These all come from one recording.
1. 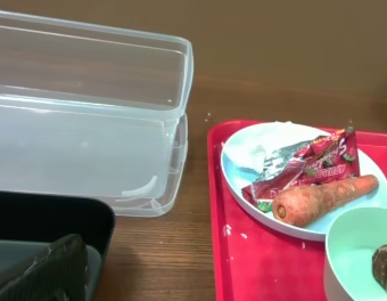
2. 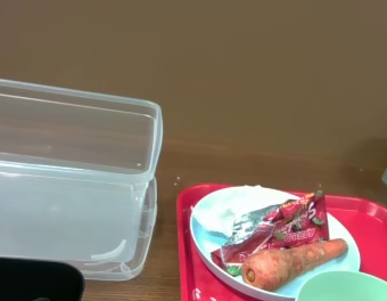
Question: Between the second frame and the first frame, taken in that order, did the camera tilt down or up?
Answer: Down.

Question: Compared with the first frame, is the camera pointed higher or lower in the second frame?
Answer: Higher.

